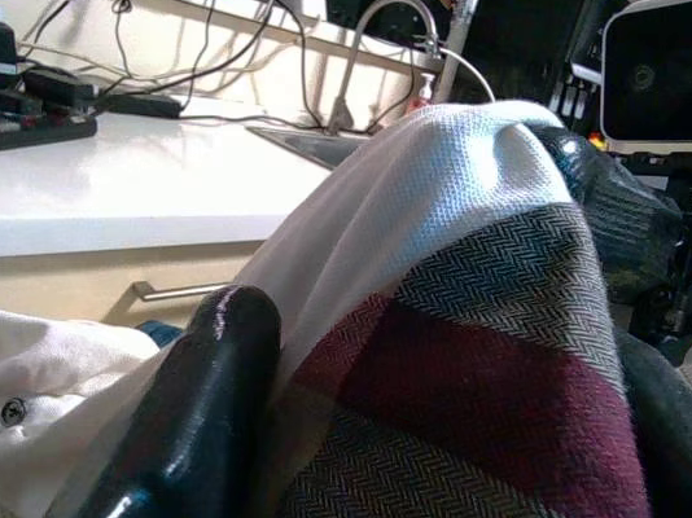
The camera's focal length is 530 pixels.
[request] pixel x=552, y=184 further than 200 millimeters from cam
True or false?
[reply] False
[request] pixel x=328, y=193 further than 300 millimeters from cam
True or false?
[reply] False
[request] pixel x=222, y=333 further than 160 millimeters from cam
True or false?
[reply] False
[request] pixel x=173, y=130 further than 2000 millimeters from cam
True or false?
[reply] False
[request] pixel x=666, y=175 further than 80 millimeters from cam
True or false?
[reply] True
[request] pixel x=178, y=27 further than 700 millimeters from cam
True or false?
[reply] True
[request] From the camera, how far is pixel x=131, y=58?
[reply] 885 millimeters
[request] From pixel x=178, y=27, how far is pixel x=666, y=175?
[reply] 934 millimeters
